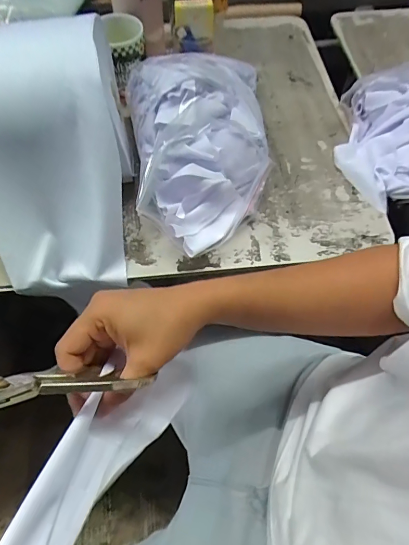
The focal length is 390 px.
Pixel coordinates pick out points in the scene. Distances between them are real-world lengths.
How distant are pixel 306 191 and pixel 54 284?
1.177 feet

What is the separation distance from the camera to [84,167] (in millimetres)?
455

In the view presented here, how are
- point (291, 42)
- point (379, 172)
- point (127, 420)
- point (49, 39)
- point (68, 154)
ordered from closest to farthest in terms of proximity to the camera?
point (127, 420)
point (49, 39)
point (68, 154)
point (379, 172)
point (291, 42)

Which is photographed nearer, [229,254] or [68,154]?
[68,154]

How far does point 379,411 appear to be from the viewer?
0.380m

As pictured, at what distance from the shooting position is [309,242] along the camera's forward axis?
0.502 m

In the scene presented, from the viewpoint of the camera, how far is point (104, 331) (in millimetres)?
305

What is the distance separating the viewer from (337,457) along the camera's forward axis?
1.118 ft

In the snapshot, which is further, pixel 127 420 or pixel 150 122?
pixel 150 122

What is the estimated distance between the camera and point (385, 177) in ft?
1.771

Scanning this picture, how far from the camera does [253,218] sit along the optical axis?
0.516 m

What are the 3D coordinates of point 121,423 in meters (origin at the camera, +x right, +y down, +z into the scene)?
(-0.069, 0.125, 0.321)

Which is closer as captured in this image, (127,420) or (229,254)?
(127,420)

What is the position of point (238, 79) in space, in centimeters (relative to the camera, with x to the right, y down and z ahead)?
(4.7, -27.0, 54.4)

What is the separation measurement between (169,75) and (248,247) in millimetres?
232

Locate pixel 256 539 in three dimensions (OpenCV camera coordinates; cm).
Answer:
(6.1, 31.2, 45.4)

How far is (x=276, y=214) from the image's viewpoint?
521mm

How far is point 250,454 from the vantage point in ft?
1.617

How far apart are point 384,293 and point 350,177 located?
0.235 metres

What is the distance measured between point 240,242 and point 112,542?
0.913 m

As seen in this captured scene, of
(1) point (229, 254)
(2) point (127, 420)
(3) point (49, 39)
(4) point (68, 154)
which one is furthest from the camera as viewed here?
(1) point (229, 254)

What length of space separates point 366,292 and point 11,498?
3.726 feet

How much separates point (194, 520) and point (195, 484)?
0.130 ft
